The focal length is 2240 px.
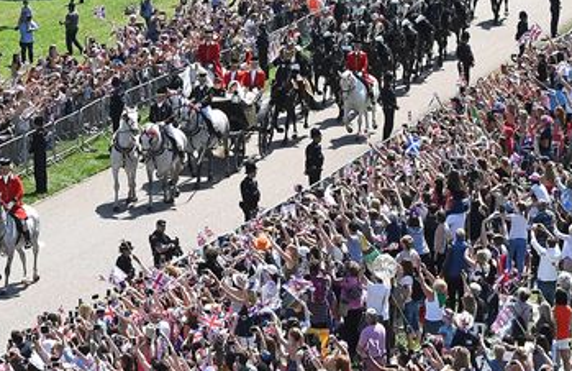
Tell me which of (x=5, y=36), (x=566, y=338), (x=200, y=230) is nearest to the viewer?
(x=566, y=338)

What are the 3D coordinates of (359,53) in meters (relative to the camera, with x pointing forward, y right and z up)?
(45.76, 1.51, 2.70)

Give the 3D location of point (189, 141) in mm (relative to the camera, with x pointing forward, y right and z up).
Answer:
(41917, -1813, 814)

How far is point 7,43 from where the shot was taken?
5616 cm

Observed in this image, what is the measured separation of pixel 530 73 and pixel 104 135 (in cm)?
916

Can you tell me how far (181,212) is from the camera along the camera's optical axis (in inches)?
1604

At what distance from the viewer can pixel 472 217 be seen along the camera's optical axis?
34004 mm

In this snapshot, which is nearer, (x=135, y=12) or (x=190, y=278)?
(x=190, y=278)

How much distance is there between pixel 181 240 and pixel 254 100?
18.3ft

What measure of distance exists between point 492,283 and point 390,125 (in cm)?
1395

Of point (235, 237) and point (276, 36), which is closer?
point (235, 237)

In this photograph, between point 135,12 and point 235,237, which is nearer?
point 235,237

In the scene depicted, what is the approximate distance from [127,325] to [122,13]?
3159 cm

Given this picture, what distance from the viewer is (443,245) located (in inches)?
1296

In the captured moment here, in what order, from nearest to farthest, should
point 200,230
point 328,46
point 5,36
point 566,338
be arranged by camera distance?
point 566,338
point 200,230
point 328,46
point 5,36

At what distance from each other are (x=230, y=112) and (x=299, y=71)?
2.75 meters

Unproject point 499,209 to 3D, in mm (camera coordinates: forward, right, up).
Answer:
(33632, 3200, -357)

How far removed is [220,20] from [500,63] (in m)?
6.52

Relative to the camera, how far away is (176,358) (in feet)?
87.9

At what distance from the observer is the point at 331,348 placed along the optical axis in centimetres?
2907

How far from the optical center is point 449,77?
50.8 metres

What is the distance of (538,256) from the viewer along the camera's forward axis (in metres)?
32.8

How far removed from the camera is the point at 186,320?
2856 cm
